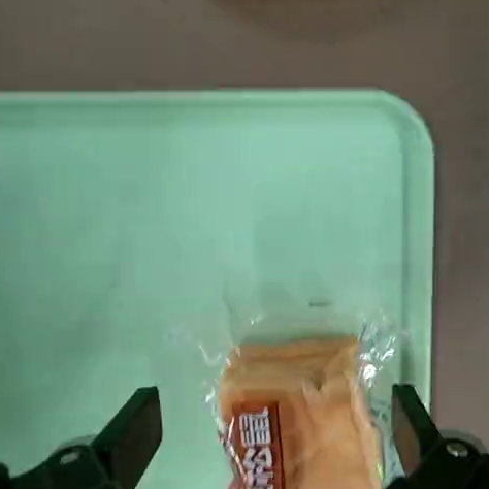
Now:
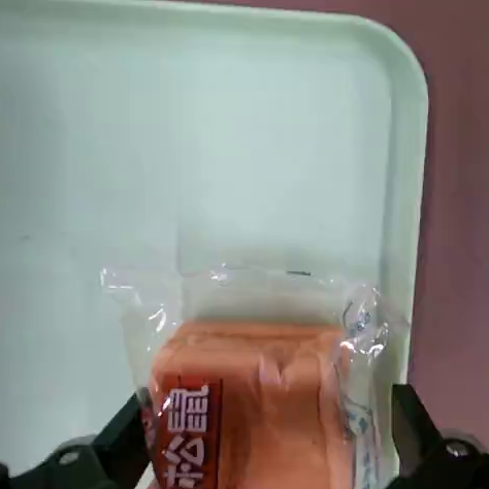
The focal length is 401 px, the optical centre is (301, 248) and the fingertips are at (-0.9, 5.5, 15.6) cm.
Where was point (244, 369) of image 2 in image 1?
[291, 392]
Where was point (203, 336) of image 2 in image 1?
[251, 361]
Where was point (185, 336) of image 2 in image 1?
[238, 366]
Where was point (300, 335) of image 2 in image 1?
[327, 351]
